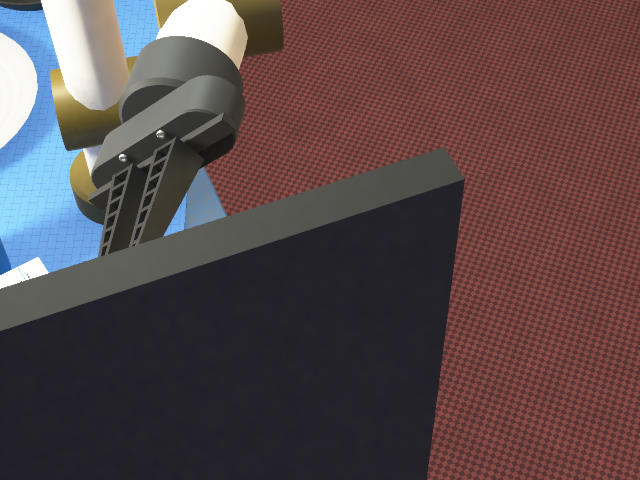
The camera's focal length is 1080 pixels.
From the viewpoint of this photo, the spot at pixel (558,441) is 187.6 centimetres away.
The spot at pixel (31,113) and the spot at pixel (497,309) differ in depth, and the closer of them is the spot at pixel (31,113).
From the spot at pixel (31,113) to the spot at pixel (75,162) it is 12.7 centimetres.
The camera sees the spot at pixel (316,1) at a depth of 263.8 centimetres.
